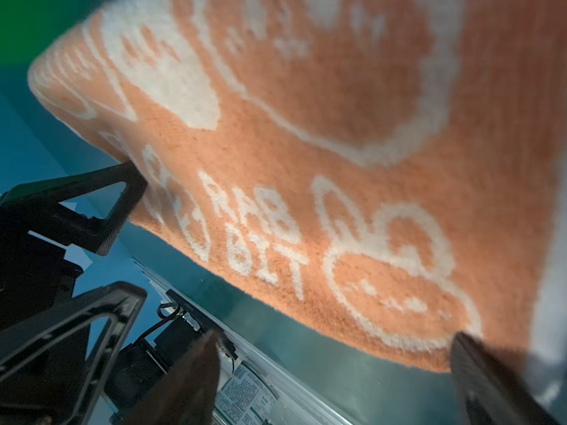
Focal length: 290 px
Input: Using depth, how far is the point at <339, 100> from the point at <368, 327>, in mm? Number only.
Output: 78
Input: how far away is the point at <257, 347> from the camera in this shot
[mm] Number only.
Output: 328
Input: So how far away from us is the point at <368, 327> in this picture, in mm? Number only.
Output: 104
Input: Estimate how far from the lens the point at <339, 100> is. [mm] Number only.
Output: 60
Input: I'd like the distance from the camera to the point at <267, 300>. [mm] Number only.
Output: 149
